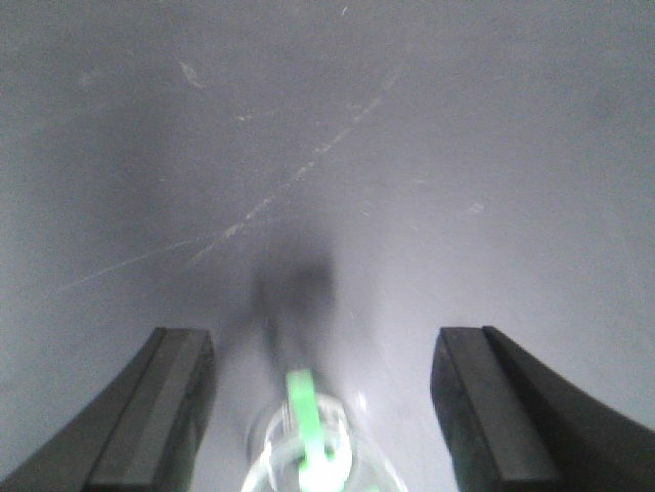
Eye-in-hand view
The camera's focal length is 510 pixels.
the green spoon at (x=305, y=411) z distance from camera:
19 centimetres
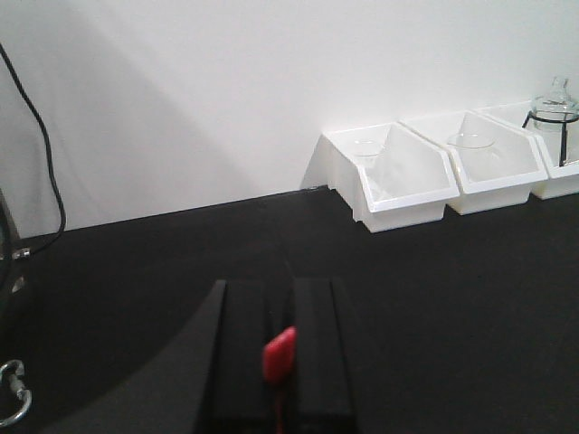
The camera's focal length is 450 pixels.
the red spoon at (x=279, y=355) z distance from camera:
9 centimetres
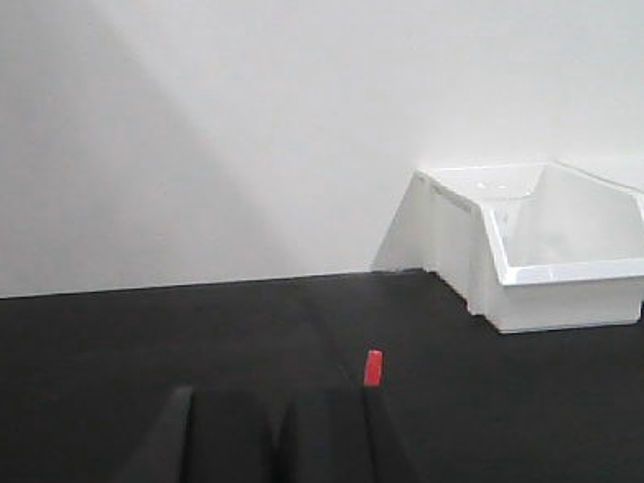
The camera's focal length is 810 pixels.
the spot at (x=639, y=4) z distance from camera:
90 centimetres
